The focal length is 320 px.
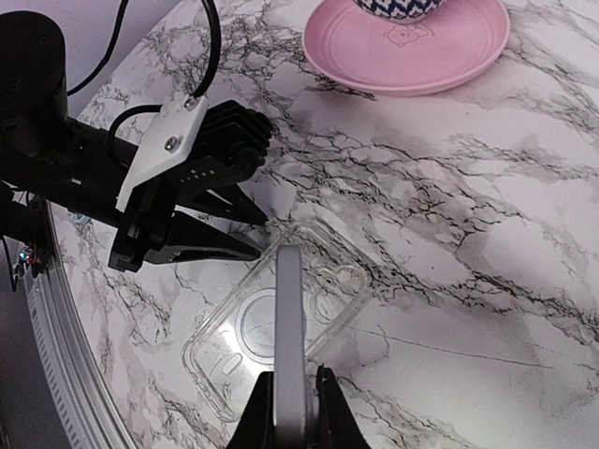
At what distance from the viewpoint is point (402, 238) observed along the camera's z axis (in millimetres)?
208

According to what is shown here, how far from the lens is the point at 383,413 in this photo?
172 mm

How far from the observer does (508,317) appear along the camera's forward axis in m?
0.161

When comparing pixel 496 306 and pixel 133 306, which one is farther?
pixel 133 306

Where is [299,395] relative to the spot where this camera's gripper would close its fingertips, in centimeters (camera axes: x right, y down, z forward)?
(0.1, -0.9, -2.2)

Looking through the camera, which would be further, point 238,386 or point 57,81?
point 238,386

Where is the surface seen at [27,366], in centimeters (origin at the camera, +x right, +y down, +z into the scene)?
(-41.8, 22.8, 35.6)

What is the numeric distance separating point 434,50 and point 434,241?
17.7 cm

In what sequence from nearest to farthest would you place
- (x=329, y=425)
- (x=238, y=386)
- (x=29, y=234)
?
1. (x=329, y=425)
2. (x=238, y=386)
3. (x=29, y=234)

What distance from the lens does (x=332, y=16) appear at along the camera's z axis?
30.2 cm

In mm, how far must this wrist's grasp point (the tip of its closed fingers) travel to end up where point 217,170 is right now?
89

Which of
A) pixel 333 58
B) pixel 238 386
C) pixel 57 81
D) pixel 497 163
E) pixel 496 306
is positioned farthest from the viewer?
pixel 333 58

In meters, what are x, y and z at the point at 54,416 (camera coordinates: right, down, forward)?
(-0.317, 0.260, 0.295)

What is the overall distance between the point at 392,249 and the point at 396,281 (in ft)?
0.071

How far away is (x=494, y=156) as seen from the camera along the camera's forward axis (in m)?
0.198

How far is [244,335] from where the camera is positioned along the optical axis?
0.753 feet

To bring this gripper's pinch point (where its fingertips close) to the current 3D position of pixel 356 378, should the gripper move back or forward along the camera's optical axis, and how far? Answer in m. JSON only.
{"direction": "forward", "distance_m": 0.094}

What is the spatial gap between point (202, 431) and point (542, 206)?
0.301m

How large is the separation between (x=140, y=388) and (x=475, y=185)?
327mm

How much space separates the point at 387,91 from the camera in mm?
224

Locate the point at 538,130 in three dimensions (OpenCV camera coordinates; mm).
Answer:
(186, -69, 187)

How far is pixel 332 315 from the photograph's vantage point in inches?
8.23

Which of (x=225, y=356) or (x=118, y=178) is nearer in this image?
(x=118, y=178)

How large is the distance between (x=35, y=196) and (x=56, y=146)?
1.682ft

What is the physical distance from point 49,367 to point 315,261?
1.326ft

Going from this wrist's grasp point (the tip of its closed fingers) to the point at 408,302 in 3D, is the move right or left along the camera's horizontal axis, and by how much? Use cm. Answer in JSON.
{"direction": "right", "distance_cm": 7.3}

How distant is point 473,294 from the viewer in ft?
0.578
